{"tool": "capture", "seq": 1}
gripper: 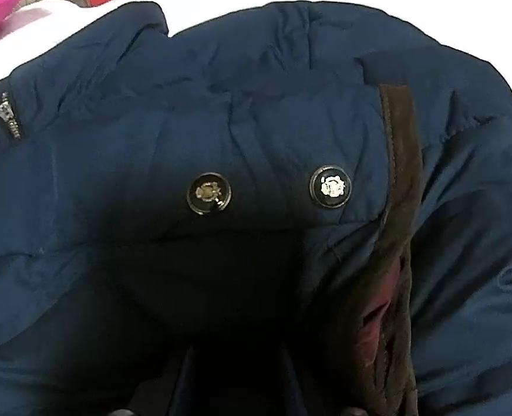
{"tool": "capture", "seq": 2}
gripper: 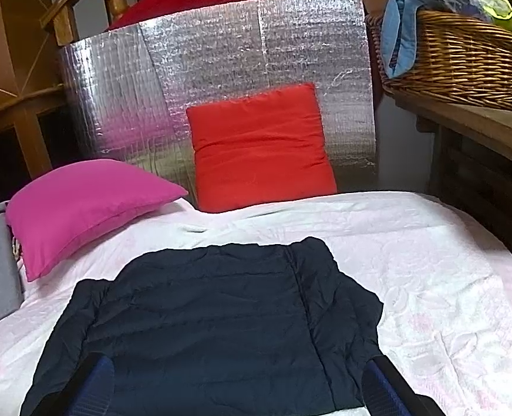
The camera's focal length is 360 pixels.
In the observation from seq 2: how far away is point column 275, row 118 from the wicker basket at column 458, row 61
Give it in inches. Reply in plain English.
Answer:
Looks like 22.8 inches.
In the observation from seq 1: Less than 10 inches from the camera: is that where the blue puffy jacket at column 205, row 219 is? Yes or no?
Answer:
yes
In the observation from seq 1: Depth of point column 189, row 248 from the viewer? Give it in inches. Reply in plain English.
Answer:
Its depth is about 5.2 inches.
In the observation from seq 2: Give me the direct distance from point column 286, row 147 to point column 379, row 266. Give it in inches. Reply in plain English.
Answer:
Best guess: 21.1 inches.
